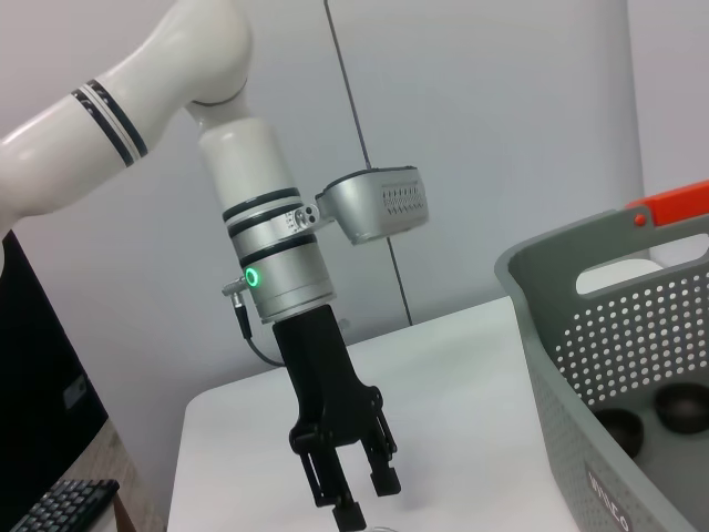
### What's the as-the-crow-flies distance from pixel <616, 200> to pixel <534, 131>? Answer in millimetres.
141

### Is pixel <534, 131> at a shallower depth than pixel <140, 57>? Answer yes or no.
no

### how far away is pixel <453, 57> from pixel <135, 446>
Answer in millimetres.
621

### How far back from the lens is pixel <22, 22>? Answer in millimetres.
661

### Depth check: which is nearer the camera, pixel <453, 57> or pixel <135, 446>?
pixel <453, 57>

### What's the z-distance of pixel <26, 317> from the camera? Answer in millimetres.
869

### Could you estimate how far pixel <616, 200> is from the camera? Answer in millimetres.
817

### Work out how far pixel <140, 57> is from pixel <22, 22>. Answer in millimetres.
313

